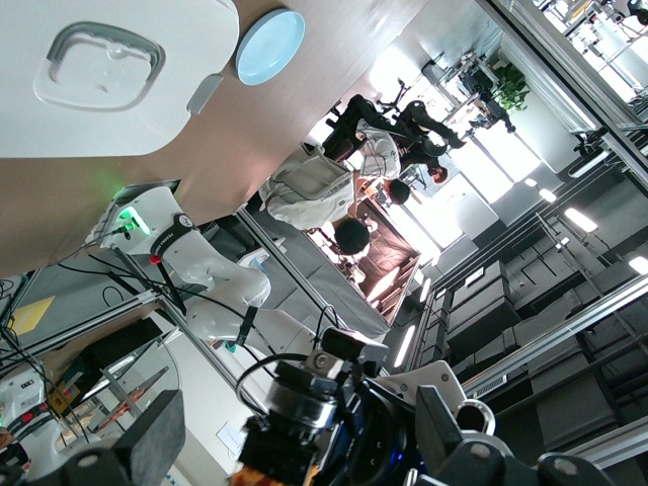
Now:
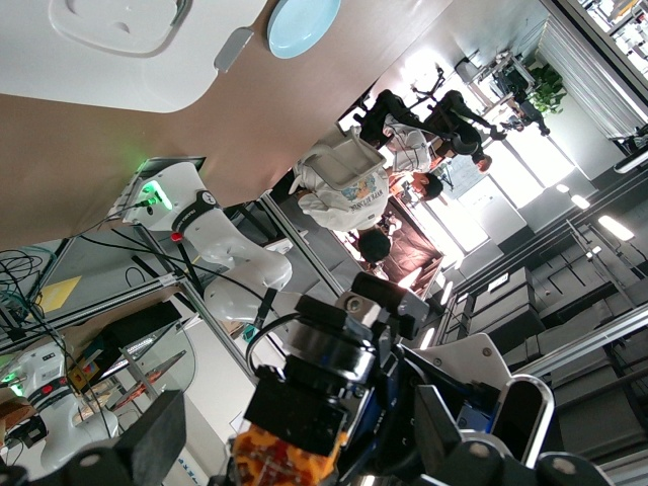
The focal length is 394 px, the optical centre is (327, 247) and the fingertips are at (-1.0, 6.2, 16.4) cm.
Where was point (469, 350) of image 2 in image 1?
[429, 377]
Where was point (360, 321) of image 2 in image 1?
[326, 376]
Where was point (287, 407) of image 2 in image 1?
[270, 450]
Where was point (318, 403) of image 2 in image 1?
[293, 447]
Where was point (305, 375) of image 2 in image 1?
[282, 425]
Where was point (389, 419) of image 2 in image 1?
[359, 444]
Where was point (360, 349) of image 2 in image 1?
[324, 403]
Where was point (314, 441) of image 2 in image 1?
[291, 476]
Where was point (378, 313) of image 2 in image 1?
[341, 366]
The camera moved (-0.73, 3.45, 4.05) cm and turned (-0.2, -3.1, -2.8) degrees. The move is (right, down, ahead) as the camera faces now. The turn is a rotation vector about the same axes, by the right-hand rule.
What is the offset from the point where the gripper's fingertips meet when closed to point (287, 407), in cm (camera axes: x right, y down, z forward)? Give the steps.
Same point in image 1: (270, 450)
Lens distortion: small
Corrected for the turn = (270, 450) rotated by (0.2, 3.1, 2.8) degrees = (282, 444)
Disparity in y = 444 - 407 = 37 px
Pixels from centre = 444 - 247 = 197 px
Depth = (focal length * move down - pixels from centre * move ahead) / disparity = (394 * 3.45 - 197 * 4.05) / 37 = (1359.3 - 797.85) / 37 = 561.45 / 37 = 15.2 cm
Right of the camera = (x - centre x) * depth / focal length = (287 - 327) * 15.2 / 394 = -1.5 cm
Down from the camera = (y - centre y) * depth / focal length = (407 - 247) * 15.2 / 394 = 6.2 cm
Offset = (right, down, depth) - fingertips = (-1.5, 6.2, 15.2) - (-1.0, 6.2, 16.4) = (-0.5, 0.0, -1.2) cm
Between the fingers? yes
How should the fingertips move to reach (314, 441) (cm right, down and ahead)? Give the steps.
Same point in image 1: (291, 476)
Lens distortion: small
Corrected for the turn = (291, 476) rotated by (0.2, 3.1, 2.8) degrees = (301, 472)
Disparity in y = 472 - 441 = 31 px
Pixels from centre = 472 - 247 = 225 px
Depth = (focal length * move down - pixels from centre * move ahead) / disparity = (394 * 3.45 - 225 * 4.05) / 31 = (1359.3 - 911.25) / 31 = 448.05 / 31 = 14.5 cm
Right of the camera = (x - centre x) * depth / focal length = (314 - 327) * 14.5 / 394 = -0.5 cm
Down from the camera = (y - centre y) * depth / focal length = (441 - 247) * 14.5 / 394 = 7.1 cm
Offset = (right, down, depth) - fingertips = (-0.5, 7.1, 14.5) - (-1.0, 6.2, 16.4) = (0.5, 0.9, -1.9) cm
Between the fingers? yes
